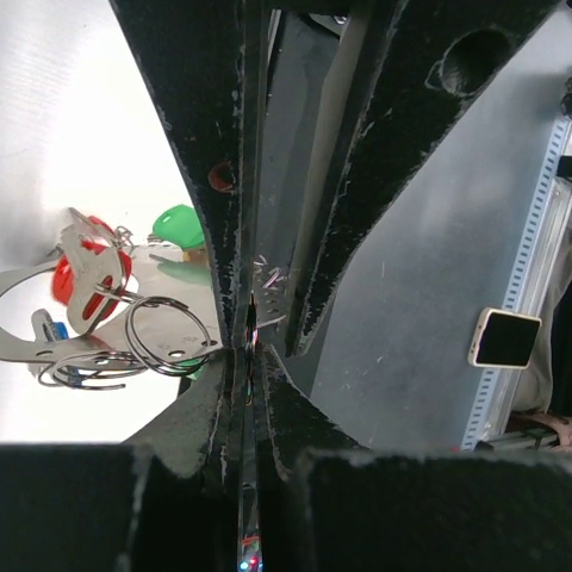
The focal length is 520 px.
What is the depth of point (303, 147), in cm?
44.1
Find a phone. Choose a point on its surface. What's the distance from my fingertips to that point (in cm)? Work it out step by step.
Where the fingertips would meet: pixel (250, 355), depth ≈ 14.9 cm
Phone: pixel (504, 340), depth ≈ 71.5 cm
Ahead = object depth - fingertip depth = 71.5 - 14.9 = 56.6 cm
Right of the fingertips ≈ 34.7 cm
Down from the fingertips ≈ 5.0 cm
Total distance = sqrt(ahead^2 + right^2 + down^2) = sqrt(56.6^2 + 34.7^2 + 5.0^2) = 66.6 cm
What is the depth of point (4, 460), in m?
0.033
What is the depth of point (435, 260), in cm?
59.6
